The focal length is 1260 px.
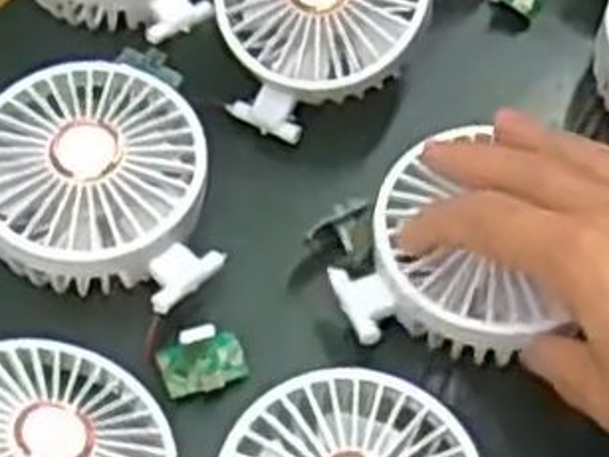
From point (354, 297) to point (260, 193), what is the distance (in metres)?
0.071

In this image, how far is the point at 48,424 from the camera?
0.431 metres

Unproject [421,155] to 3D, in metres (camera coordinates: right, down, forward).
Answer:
(0.044, -0.027, 0.477)

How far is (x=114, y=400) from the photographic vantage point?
0.451 meters

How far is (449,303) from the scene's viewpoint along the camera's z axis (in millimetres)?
449

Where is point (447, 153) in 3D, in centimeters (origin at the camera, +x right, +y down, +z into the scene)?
(5.3, -2.8, 47.3)

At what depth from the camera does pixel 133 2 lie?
524 millimetres

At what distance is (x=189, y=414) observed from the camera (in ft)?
1.511

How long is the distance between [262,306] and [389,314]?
0.167 feet

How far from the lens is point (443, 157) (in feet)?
1.554

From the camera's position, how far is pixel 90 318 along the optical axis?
48.3cm

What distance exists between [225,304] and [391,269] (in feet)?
0.224

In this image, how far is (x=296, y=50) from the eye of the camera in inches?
20.45

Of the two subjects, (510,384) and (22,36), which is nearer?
(510,384)

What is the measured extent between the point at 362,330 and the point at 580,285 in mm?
100

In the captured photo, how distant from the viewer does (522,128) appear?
0.465 metres

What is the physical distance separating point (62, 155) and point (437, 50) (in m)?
0.183

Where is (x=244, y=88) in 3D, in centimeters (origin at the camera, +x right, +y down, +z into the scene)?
(-2.5, -5.9, 52.6)

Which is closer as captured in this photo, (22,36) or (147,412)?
(147,412)

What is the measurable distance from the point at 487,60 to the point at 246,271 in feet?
0.497
